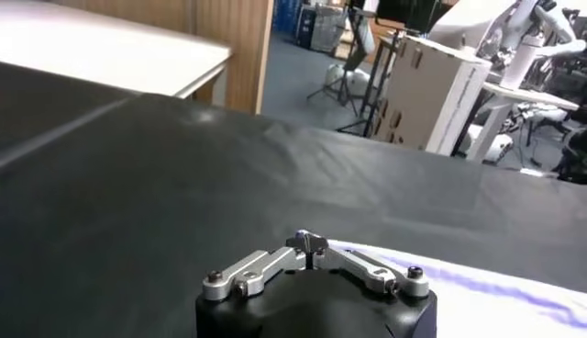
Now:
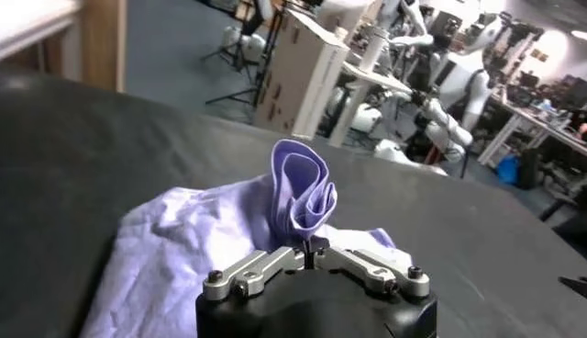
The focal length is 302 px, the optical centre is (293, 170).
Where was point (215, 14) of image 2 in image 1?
[314, 56]
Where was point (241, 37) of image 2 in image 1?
[345, 72]
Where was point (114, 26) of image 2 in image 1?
[256, 67]
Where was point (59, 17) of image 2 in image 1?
[219, 63]
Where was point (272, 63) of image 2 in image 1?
[387, 92]
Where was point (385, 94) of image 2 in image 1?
[524, 115]
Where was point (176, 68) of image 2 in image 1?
[287, 107]
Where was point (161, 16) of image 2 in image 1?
[271, 64]
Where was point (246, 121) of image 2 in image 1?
hidden
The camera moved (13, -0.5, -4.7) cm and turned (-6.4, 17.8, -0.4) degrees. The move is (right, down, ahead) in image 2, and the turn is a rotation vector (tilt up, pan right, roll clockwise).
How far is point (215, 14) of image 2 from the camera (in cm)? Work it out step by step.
Match in image 1: (314, 56)
Lens distortion: small
Without the rotation = (314, 56) rotated by (6.4, -17.8, 0.4) degrees = (218, 11)
Shift in x = 218 - 215 = 3 px, too small to triangulate
Depth ≈ 506.8 cm
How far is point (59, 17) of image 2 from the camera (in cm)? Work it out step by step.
Match in image 1: (219, 63)
Lens distortion: small
Without the rotation = (219, 63) rotated by (6.4, -17.8, 0.4) degrees = (101, 3)
Shift in x = 101 - 59 = 42 px
Pixels from centre = 101 - 293 = -192 px
Depth = (focal length * move right - pixels from centre * move ahead) / shift = (302 * 13 - (-192) * (-4.7)) / 42 = (3926 - 902.4) / 42 = 3023.6 / 42 = 72.0 cm
